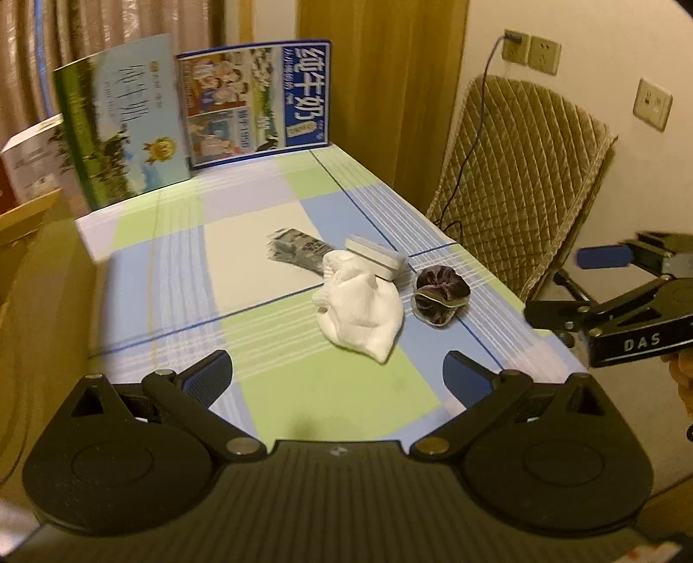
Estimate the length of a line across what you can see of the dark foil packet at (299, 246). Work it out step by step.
True span ≈ 3.9 cm
Opposite edges: (294, 265), (304, 233)
Apparent span = √((304 − 294)² + (265 − 233)²) = 34 px
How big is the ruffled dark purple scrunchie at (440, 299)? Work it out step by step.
True span ≈ 6.0 cm
Opposite edges: (417, 316), (456, 273)
Apparent span = √((456 − 417)² + (316 − 273)²) = 58 px
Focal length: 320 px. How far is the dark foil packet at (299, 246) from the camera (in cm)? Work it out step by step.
Distance from the camera = focal length × true span ÷ apparent span = 320 × 3.9 ÷ 34 = 36.7 cm
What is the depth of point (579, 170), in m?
0.521
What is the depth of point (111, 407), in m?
0.063
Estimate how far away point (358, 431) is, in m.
0.233
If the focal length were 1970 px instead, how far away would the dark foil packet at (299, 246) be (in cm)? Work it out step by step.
Distance from the camera = focal length × true span ÷ apparent span = 1970 × 3.9 ÷ 34 = 226.0 cm
